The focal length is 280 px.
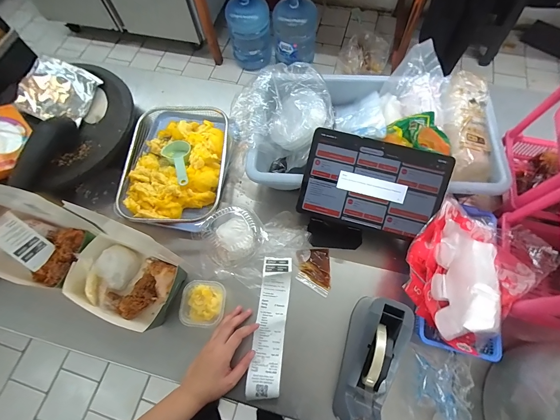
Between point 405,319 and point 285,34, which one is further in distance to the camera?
point 285,34

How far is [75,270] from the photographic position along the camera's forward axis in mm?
527

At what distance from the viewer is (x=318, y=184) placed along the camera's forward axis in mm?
530

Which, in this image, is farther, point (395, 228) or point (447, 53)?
point (447, 53)

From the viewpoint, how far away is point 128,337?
0.978 metres

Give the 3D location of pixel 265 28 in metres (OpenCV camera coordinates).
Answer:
(-0.088, -1.075, 1.664)

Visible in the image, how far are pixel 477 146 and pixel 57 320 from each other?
116.3 cm

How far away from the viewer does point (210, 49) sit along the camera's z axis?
5.942 ft

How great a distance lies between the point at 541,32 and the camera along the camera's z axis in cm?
183.8

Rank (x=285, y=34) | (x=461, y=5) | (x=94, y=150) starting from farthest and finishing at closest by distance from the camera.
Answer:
(x=285, y=34) → (x=461, y=5) → (x=94, y=150)

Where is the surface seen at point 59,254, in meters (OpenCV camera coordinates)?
(-0.443, 0.089, 0.564)

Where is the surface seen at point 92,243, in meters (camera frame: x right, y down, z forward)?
(-0.370, 0.067, 0.555)

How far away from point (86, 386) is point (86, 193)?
47.97 inches

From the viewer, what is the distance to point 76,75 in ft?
2.197

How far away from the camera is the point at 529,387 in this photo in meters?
0.388

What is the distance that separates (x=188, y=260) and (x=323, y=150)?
1.176 feet

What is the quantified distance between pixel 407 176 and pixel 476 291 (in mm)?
229

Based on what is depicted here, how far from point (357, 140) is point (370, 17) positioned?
207.3 centimetres

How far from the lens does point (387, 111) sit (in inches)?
23.46

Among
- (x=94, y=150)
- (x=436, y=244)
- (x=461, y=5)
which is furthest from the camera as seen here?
(x=461, y=5)

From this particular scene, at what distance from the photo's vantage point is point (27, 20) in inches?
75.13

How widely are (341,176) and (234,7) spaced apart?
1.578m

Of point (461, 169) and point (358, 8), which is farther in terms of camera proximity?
point (358, 8)
